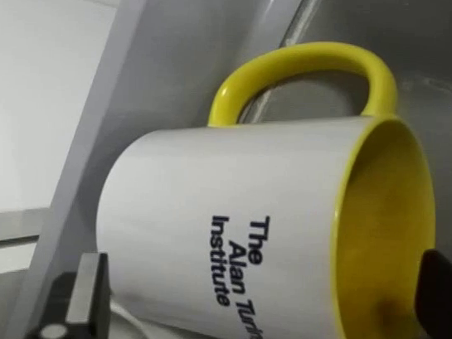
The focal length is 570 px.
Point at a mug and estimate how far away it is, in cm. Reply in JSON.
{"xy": [266, 220], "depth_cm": 16.3}
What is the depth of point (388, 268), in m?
0.211
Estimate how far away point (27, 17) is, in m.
0.627
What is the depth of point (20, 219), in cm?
29.7
